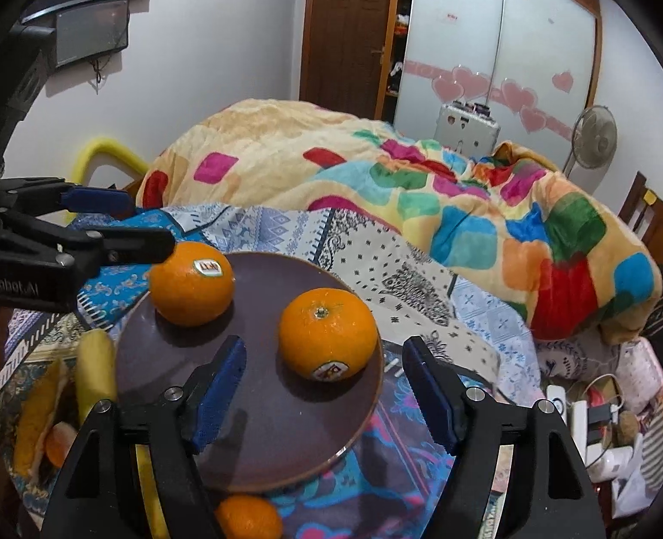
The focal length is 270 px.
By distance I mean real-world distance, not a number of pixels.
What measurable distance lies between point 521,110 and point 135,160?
236.2 cm

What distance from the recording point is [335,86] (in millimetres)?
2106

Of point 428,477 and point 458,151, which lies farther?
point 458,151

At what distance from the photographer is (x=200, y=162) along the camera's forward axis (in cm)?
51.3

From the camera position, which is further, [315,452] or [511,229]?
[511,229]

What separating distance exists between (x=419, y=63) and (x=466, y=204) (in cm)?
158.8

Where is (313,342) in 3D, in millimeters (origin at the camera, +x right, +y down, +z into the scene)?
(-10, 40, 143)

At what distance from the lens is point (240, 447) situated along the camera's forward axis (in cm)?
12.4

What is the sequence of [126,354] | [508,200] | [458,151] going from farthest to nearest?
[458,151]
[508,200]
[126,354]

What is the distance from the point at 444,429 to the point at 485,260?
0.388m

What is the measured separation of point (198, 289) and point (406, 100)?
75.96 inches

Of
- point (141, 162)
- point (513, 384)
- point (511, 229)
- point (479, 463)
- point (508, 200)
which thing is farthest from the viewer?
point (141, 162)

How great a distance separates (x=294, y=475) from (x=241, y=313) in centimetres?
13.2

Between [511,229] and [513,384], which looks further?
[511,229]

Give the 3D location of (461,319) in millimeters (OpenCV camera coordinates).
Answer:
(183, 69, 338)

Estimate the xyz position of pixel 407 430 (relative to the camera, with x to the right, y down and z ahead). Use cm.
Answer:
(5.2, 10.7, 14.9)

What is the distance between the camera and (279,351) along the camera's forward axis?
7.20 inches

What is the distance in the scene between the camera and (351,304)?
0.160 m

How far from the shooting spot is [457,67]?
124.3cm

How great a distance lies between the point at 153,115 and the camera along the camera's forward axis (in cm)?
100.8

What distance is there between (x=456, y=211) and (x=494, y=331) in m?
0.215

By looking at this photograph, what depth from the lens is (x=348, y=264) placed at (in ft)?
1.084

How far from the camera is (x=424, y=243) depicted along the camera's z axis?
39.5 centimetres
